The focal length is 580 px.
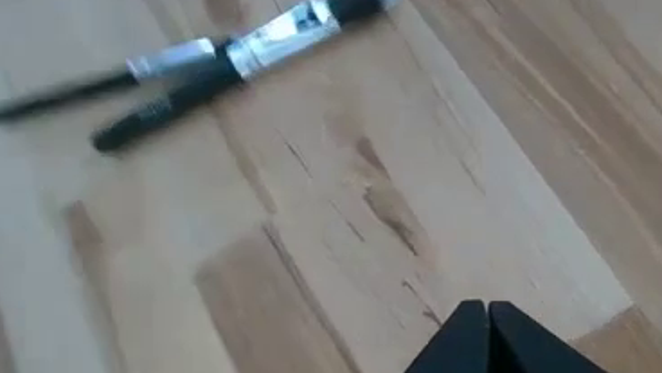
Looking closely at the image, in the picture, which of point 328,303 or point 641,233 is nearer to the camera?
point 641,233

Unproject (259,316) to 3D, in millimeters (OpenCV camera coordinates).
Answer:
(-25, 49, 224)

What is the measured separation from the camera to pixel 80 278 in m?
0.27

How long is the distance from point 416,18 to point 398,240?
0.09 metres

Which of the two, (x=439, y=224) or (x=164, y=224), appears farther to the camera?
(x=164, y=224)

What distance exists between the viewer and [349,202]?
0.22 m

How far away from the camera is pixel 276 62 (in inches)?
9.84

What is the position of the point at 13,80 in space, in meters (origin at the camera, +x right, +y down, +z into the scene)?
(-0.151, -0.050, 0.318)

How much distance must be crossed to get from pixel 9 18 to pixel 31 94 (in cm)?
5.0

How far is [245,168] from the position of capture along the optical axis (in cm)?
24.5

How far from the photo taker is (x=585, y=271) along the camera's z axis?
0.18 meters

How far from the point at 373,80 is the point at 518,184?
0.07m

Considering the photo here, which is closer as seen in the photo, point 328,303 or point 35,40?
point 328,303

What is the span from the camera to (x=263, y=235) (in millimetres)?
233

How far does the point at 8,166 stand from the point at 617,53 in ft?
0.90

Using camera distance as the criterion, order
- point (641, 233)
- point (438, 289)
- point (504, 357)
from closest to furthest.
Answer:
point (504, 357) → point (641, 233) → point (438, 289)

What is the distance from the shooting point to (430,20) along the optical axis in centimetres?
22.7

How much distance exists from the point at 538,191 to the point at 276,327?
10.7cm

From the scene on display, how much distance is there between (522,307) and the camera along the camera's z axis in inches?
7.18

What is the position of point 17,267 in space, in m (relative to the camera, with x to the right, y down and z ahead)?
(-0.135, 0.036, 0.283)

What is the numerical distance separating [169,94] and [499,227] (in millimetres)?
149

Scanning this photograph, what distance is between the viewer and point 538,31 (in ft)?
0.68

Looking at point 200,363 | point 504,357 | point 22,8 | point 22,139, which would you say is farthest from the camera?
point 22,8
